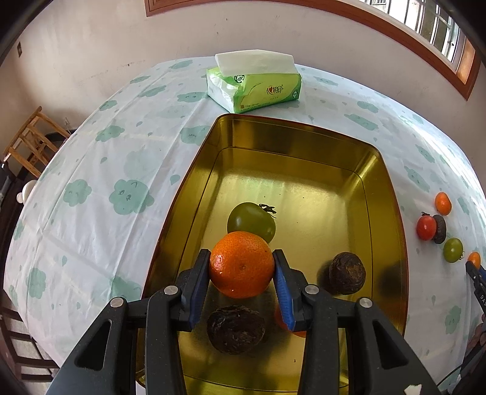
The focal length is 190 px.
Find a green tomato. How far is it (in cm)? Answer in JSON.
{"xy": [251, 222], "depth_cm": 13.3}
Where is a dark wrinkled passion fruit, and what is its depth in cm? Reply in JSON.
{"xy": [347, 273], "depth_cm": 12.0}
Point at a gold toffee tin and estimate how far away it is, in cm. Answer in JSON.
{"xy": [304, 146], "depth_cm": 18.7}
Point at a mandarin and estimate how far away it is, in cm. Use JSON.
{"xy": [242, 267], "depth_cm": 9.6}
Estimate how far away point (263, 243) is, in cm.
10.7
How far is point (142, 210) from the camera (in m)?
0.172
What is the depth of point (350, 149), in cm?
17.1
